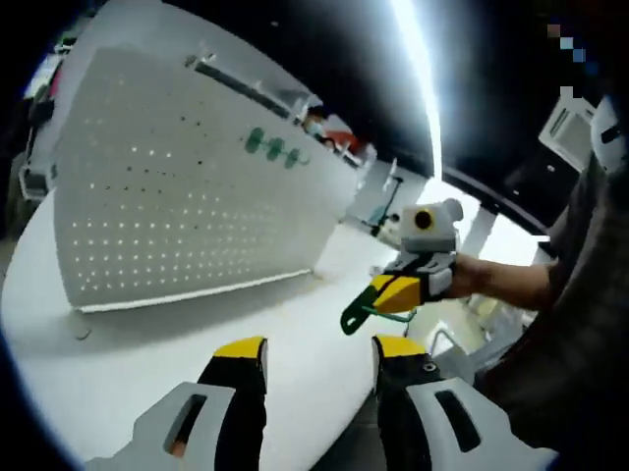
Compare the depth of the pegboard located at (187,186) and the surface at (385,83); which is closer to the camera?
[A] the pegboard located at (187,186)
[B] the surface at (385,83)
[A]
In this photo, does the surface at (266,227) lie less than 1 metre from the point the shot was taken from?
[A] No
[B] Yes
[B]
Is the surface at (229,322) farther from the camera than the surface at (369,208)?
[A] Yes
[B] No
[B]
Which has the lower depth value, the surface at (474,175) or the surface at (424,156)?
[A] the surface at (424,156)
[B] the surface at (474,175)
[B]
